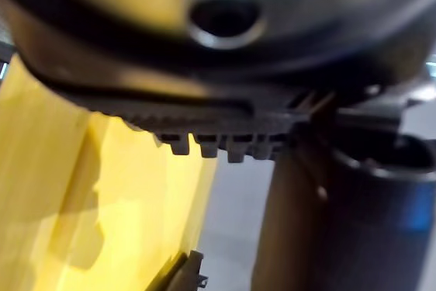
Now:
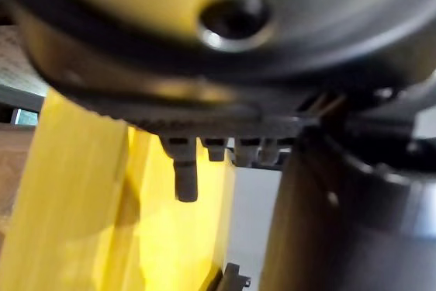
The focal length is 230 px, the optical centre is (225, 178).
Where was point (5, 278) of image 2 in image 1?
out of view
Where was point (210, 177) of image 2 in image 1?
hidden
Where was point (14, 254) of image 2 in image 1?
out of view
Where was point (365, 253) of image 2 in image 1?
moved
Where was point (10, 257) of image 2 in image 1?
out of view
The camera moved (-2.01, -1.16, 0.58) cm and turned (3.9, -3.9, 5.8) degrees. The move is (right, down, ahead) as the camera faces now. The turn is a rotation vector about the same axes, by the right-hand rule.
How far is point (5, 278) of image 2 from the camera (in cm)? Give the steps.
Match in image 1: out of view, so can't triangulate
Depth ≈ 9.0 cm
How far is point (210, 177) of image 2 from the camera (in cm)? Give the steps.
Match in image 1: hidden, so can't triangulate
Depth ≈ 22.0 cm
